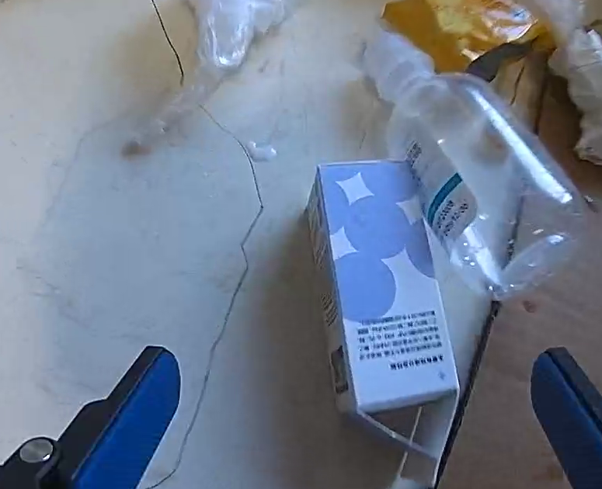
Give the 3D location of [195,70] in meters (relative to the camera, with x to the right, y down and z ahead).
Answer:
(-0.053, -0.084, 0.219)

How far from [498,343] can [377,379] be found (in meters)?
0.065

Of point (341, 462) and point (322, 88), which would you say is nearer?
point (341, 462)

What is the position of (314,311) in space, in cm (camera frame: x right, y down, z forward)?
(0.5, 2.6, 18.4)

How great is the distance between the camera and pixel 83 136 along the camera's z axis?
0.201 metres

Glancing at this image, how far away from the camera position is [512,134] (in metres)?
0.153

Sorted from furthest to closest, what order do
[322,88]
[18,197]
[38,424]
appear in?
1. [322,88]
2. [18,197]
3. [38,424]

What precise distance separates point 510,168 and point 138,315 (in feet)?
0.479

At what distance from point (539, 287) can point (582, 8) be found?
168 mm

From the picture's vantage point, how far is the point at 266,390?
17.2 cm

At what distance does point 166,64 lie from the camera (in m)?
0.220

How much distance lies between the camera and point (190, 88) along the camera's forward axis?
0.215m

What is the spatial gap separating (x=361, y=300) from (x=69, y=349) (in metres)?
0.114

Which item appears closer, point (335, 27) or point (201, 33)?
point (201, 33)

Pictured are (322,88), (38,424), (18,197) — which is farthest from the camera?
(322,88)

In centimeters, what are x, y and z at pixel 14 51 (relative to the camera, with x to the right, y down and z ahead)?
(-16.1, -10.3, 21.5)

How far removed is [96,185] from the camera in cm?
19.3

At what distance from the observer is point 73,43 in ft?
0.720

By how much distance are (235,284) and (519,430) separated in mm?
126

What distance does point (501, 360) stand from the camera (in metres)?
0.175

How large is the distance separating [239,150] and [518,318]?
13.8 cm

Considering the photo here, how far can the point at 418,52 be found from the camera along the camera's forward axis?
205 millimetres
